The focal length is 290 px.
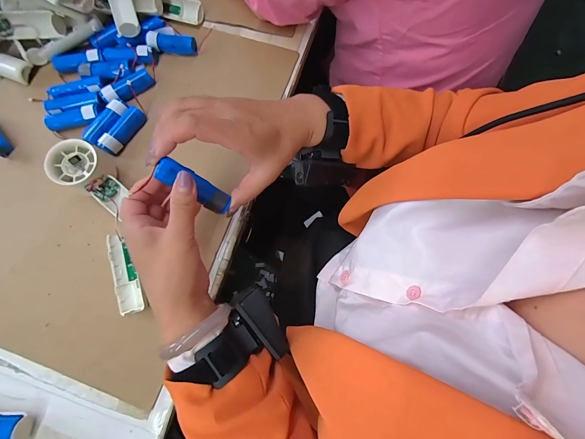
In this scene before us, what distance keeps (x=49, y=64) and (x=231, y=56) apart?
0.873 feet

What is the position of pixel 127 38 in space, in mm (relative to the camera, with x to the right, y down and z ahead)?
(-243, -266, 424)

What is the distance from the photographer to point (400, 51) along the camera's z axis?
0.39 m

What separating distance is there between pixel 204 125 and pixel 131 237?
4.51 inches

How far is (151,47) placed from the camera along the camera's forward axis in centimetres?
42.7

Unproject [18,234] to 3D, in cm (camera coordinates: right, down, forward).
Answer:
(-34.9, 2.0, 36.7)

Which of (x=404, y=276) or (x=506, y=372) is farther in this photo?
(x=404, y=276)

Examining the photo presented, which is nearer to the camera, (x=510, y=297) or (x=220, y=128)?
(x=510, y=297)

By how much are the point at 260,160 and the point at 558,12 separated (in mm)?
1882

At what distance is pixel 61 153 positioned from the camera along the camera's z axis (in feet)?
1.13

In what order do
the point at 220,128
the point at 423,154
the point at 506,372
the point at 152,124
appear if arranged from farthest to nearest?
the point at 152,124 > the point at 423,154 > the point at 220,128 > the point at 506,372

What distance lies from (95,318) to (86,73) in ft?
1.12

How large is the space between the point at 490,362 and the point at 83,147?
44.3 cm

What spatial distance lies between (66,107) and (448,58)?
0.52 metres

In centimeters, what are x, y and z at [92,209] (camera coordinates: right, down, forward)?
(-26.1, -1.3, 37.6)

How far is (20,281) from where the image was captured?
350 mm

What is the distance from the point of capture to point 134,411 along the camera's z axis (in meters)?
0.32

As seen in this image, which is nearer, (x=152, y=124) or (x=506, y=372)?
(x=506, y=372)

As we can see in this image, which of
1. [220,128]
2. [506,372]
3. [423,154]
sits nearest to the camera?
[506,372]

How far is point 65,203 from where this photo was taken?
1.243 ft

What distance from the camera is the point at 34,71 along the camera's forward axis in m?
0.43

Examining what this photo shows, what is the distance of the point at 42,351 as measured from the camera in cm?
33.2

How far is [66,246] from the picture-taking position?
0.36 m
